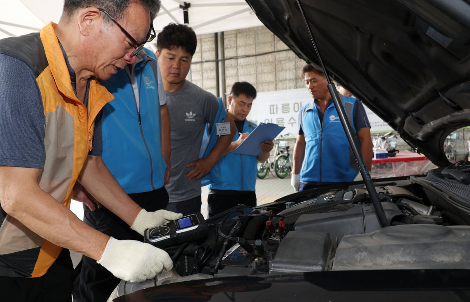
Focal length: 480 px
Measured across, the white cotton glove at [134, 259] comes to 0.11 m.
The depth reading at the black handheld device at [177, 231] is 1.40 m.
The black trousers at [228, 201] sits 2.52 m from the camera.
